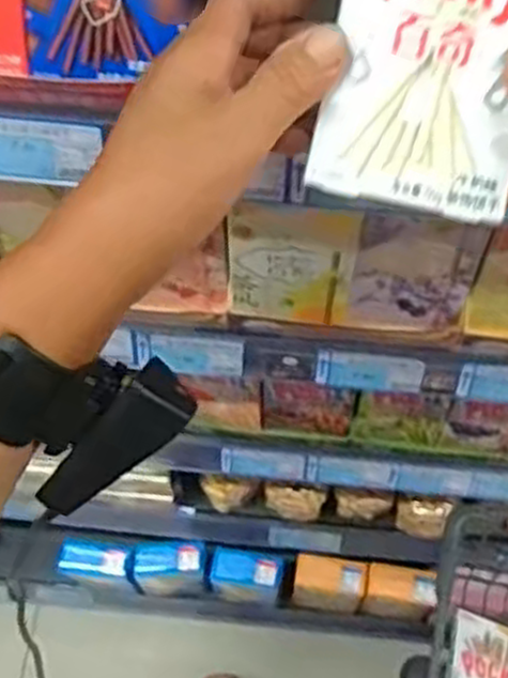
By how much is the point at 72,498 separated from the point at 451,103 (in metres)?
0.222

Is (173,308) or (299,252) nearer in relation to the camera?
(299,252)

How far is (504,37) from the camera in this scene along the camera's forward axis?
1.030ft

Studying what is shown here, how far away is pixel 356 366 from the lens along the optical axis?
635 mm

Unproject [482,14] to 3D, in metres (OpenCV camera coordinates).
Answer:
(0.091, -0.128, 0.314)

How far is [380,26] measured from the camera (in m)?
0.322

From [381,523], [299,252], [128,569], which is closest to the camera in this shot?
[299,252]

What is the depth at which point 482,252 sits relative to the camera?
53.3 centimetres

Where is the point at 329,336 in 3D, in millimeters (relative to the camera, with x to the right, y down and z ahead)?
(57, -3, 616)

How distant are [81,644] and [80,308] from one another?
3.801 ft

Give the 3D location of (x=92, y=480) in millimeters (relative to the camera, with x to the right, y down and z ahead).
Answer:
(-65, 57, 350)

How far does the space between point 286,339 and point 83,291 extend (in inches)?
12.63

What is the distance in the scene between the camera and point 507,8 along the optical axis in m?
0.312

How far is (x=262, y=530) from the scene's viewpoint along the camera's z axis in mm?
1048

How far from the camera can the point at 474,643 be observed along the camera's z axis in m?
0.906

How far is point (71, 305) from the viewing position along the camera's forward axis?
31.6 cm

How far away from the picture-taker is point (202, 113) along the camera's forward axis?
12.41 inches

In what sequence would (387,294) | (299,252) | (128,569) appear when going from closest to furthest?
(299,252)
(387,294)
(128,569)

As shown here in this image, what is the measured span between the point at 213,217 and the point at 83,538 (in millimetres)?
886

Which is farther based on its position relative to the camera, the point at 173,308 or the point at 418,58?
the point at 173,308

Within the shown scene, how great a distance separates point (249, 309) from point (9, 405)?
11.75 inches

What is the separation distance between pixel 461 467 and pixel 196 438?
264 mm
